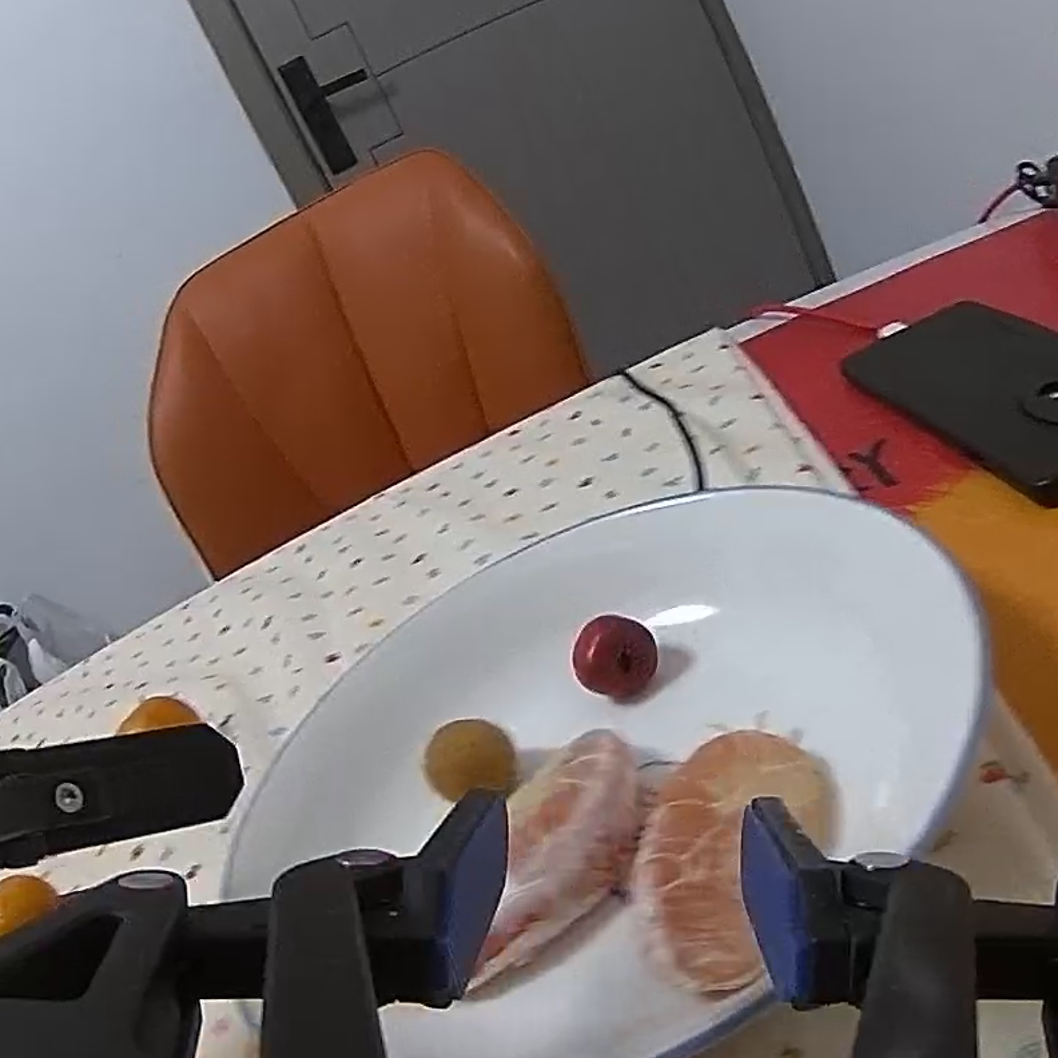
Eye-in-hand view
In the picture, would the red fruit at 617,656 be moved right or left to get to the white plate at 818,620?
right

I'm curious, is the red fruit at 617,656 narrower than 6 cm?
yep

